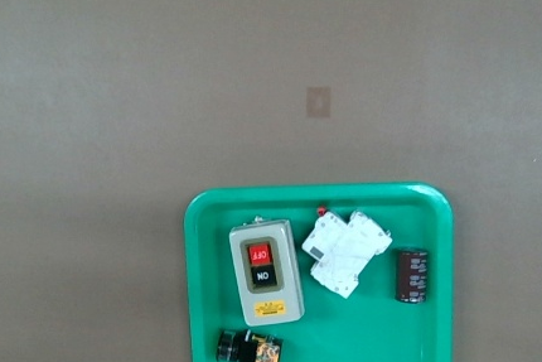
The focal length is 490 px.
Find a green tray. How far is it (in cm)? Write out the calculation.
Position in the image: (409, 347)
Edges: (190, 341), (451, 341)
Apparent span = 451 - 190 = 261 px
Actual span ~ 26.1 cm
Depth = focal length * actual span / apparent span = 490 * 26.1 / 261 = 49.0 cm
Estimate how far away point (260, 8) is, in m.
0.472
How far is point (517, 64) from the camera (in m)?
0.445
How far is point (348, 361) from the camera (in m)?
0.517
